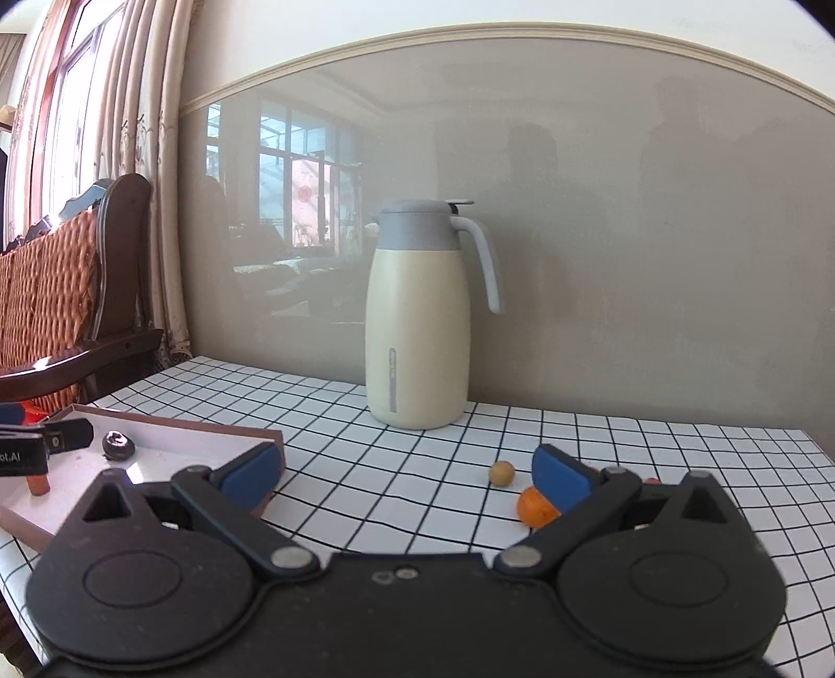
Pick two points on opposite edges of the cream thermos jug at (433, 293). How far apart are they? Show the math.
Actual size ≈ 26.5 cm
Endpoints: (432, 427), (435, 200)
Size in pixels = √((435 − 432)² + (427 − 200)²) = 227 px
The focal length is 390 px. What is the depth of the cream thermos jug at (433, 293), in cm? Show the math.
Distance = focal length × actual size / size in pixels = 390 × 26.5 / 227 = 45.5 cm
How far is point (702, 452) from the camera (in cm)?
37.4
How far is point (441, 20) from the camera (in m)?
0.437
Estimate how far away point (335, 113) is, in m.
0.529
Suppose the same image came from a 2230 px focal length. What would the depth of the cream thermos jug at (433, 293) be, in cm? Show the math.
Distance = focal length × actual size / size in pixels = 2230 × 26.5 / 227 = 260.3 cm
